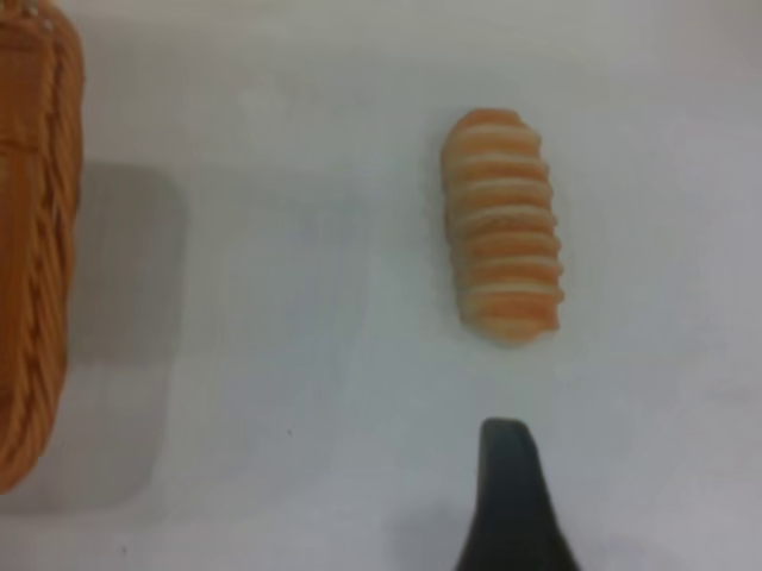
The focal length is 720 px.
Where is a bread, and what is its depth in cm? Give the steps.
Location: (503, 220)
Edge pixels: (483, 109), (518, 343)
Size in the image = √((518 − 483)² + (343 − 109)²) = 237 px
True size ≈ 14.6 cm
Distance = focal length × true size ÷ size in the image = 720 × 14.6 ÷ 237 = 44.4 cm
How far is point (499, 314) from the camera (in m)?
0.395
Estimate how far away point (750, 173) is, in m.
0.474
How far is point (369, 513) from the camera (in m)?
0.394
